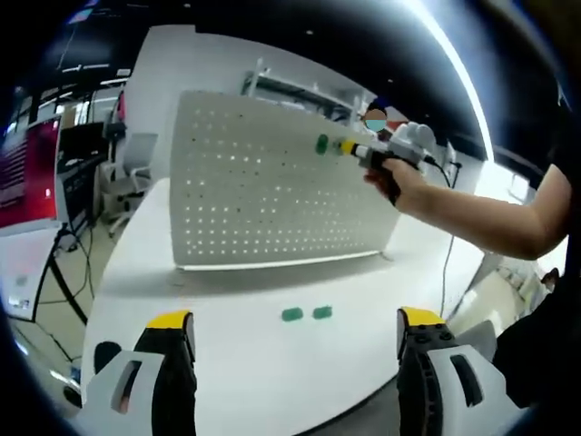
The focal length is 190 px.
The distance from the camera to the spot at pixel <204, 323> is 283 millimeters.
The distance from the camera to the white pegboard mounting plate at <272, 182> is 385 millimeters.
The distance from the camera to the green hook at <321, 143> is 388 millimeters.
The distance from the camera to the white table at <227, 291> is 373 millimeters.
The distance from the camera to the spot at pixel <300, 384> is 220 millimeters.
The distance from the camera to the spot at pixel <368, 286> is 493 millimeters.
